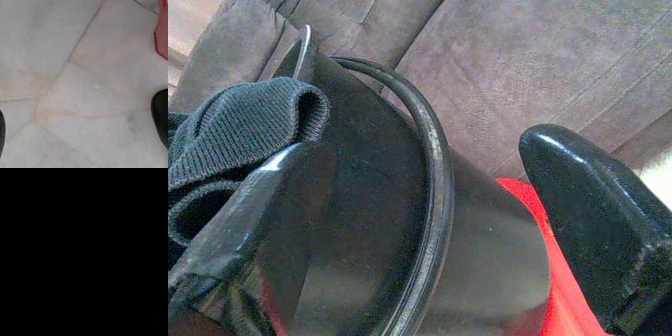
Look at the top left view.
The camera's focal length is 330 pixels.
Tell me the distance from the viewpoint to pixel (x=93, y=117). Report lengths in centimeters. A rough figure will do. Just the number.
65

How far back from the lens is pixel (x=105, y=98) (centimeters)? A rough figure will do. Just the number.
64

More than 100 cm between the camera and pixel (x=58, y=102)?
No

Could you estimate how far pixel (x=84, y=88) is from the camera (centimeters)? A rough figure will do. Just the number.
65

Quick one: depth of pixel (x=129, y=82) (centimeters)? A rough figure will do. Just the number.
64

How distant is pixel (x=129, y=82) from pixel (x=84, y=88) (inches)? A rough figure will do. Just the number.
4

